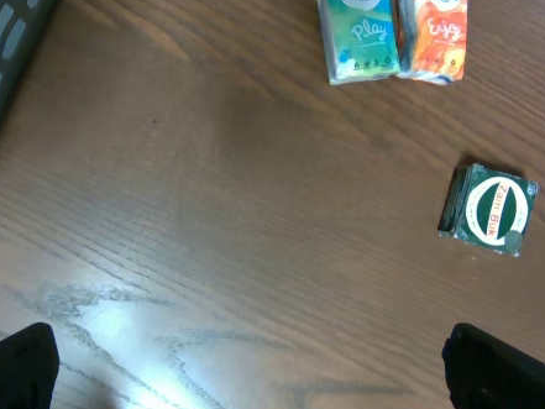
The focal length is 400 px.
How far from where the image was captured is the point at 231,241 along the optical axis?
32.3 centimetres

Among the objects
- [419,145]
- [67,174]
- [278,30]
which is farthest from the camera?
[419,145]

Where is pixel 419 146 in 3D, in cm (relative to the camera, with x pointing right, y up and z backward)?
(12.4, 4.9, -34.9)

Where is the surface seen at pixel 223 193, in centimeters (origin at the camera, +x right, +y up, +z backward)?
(-4.0, 0.9, -32.1)

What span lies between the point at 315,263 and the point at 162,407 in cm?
17.0

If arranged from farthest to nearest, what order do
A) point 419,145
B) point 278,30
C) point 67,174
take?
point 419,145
point 278,30
point 67,174

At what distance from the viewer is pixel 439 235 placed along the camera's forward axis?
1.162 ft

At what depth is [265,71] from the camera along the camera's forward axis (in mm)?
324

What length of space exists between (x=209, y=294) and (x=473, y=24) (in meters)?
0.322

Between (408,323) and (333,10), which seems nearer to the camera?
(333,10)

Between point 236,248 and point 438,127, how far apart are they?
0.200 metres

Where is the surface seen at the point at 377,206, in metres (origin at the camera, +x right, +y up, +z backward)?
(0.088, -0.002, -0.344)

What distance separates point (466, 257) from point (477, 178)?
0.072m

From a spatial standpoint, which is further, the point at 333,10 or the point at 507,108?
the point at 507,108

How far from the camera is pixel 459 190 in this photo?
33.9cm

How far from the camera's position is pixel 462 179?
340 mm

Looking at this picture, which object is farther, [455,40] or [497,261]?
[497,261]

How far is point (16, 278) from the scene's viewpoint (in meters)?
0.295

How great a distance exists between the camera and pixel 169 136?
0.312 metres

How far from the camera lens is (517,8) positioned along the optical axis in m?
0.362

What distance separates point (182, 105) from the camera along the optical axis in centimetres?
31.3

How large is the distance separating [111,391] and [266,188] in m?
0.204

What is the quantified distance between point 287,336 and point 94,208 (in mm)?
187
